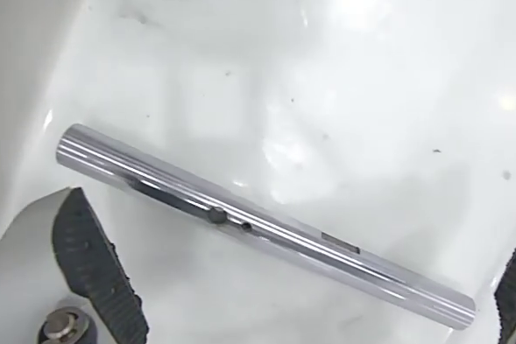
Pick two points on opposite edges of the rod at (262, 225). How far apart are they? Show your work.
Actual size ≈ 16.8 cm
Opposite edges: (59, 139), (475, 316)
Apparent size = sqrt((475 - 59)^2 + (316 - 139)^2) = 452 px
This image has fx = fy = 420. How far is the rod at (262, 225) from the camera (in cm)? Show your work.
Depth = focal length * actual size / apparent size = 420 * 16.8 / 452 = 15.6 cm
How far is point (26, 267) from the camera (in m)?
0.084
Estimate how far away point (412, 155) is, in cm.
15.1
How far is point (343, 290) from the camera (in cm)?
15.9
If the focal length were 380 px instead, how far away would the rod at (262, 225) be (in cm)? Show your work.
Depth = focal length * actual size / apparent size = 380 * 16.8 / 452 = 14.1 cm
